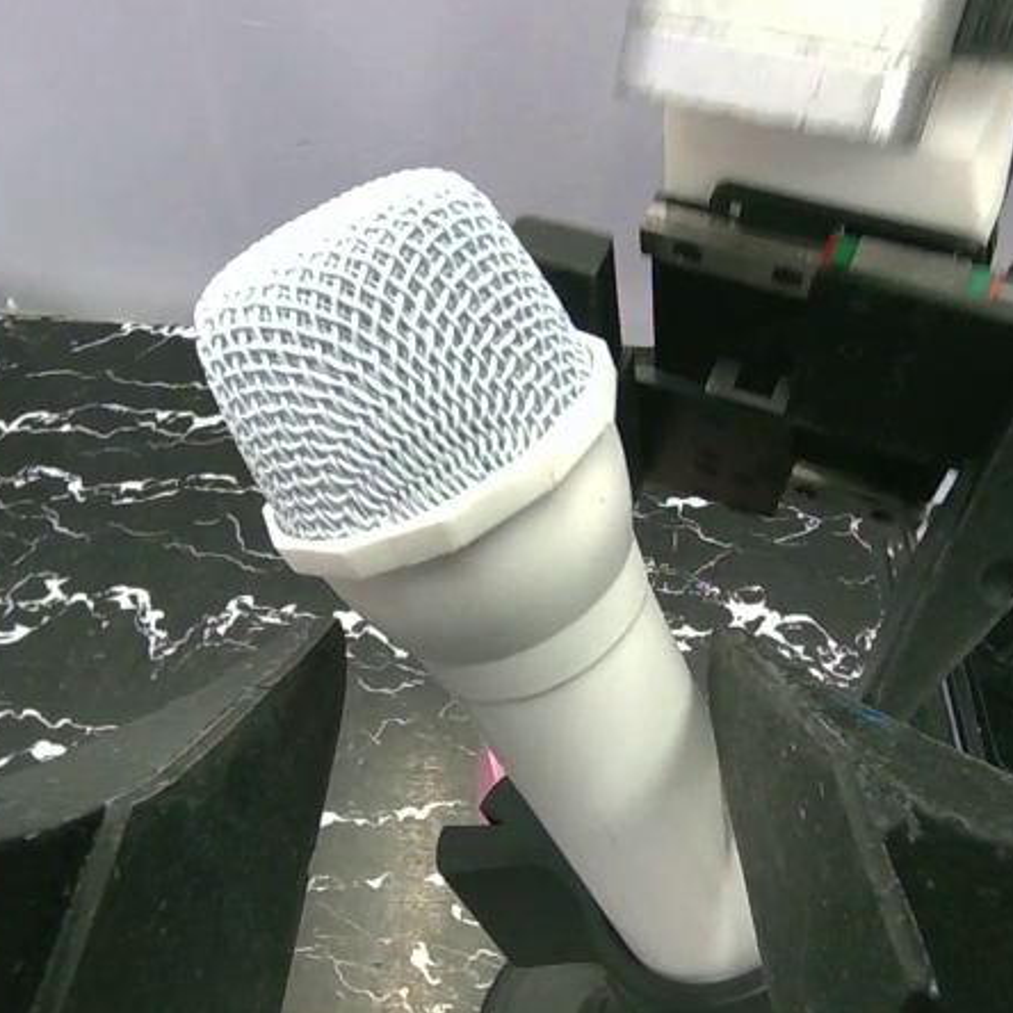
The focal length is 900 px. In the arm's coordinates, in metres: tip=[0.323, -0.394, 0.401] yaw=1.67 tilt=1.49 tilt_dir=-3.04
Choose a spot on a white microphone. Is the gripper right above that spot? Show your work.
White microphone: pixel (411, 395)
Spot straight below the gripper: (501, 993)
Error right in the picture ≈ -0.015 m
Error up in the picture ≈ 0.001 m
Picture right, in the arm's axes = (cos(yaw), sin(yaw)) = (cos(1.67), sin(1.67)) = (-0.099, 0.995)
Picture up, in the arm's axes = (-sin(yaw), cos(yaw)) = (-0.995, -0.099)
Move = error right × picture right + error up × picture up = -0.015 × (-0.099, 0.995) + 0.001 × (-0.995, -0.099) = (0.000, -0.015) m
Goal = tip + move = (0.323, -0.394) + (0.000, -0.015) = (0.323, -0.409) m
Distance to move = √(0.000² + (-0.015)²) = 0.015 m
Lined up (within 0.02 m)? 0.015 < 0.02, so yes
